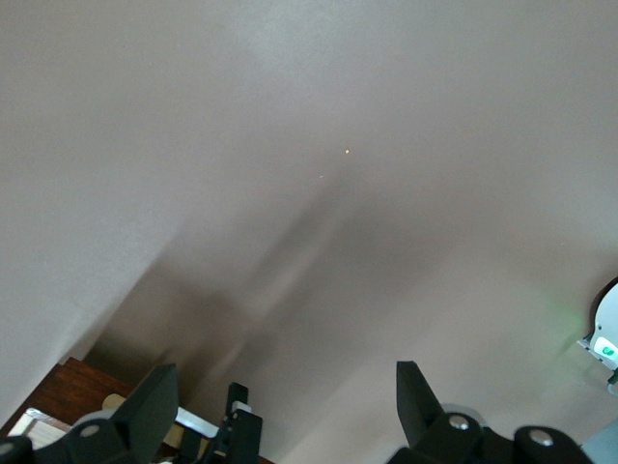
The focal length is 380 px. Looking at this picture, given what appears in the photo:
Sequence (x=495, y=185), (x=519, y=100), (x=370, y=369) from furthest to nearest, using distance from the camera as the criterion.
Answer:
1. (x=370, y=369)
2. (x=495, y=185)
3. (x=519, y=100)

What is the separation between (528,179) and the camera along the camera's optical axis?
501mm

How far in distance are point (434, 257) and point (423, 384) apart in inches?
16.93

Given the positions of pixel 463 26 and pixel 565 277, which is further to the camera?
pixel 565 277

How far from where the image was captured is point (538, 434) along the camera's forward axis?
0.095 m

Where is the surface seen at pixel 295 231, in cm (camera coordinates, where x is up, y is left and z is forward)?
(0.3, 2.1, 50.8)

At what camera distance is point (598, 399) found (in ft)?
2.153

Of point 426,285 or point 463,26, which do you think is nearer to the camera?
point 463,26

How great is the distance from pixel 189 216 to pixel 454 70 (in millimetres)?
376

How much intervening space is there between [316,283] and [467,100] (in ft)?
1.022

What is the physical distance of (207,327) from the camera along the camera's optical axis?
553mm

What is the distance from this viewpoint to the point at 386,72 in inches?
17.37

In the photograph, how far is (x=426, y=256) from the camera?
533 millimetres

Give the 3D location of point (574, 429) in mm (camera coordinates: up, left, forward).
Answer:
(-360, -482, 680)

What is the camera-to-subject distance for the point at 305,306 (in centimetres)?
55.1

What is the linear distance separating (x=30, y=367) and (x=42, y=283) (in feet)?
0.489

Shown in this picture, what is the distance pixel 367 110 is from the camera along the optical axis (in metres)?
0.456
